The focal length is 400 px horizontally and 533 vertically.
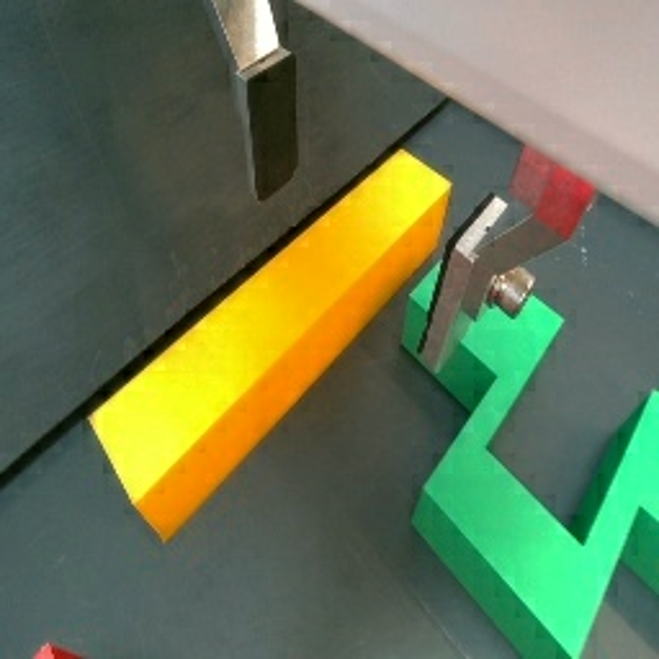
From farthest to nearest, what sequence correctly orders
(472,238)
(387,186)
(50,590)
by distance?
(387,186) → (50,590) → (472,238)

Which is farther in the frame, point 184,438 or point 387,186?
point 387,186

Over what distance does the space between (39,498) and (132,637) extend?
68 millimetres

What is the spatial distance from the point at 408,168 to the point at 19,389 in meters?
0.216

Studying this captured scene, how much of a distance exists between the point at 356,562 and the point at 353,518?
0.046 feet

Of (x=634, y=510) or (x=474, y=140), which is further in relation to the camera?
(x=474, y=140)

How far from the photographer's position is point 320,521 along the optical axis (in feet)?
0.580

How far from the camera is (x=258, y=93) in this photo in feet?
0.428

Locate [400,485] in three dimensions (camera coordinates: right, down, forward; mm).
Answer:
(36, 53, 185)

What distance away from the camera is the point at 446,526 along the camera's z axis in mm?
153

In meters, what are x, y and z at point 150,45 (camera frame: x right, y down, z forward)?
(-0.088, -0.111, 0.206)

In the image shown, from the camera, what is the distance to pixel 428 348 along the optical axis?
135mm

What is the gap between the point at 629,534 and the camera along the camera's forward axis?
0.526 feet

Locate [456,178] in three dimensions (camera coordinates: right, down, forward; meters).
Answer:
(0.099, -0.084, 0.293)

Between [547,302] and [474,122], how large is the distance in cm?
14.9

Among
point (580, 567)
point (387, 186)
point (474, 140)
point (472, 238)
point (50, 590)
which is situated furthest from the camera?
point (474, 140)

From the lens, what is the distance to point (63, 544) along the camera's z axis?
6.74 inches

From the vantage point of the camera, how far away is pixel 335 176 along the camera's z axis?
0.887 feet

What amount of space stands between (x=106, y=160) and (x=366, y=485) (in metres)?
0.172

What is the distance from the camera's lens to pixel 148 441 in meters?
0.154

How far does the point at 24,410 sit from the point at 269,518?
11.7 cm

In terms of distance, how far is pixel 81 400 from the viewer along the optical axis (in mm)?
193

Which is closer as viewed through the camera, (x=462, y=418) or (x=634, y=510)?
(x=634, y=510)
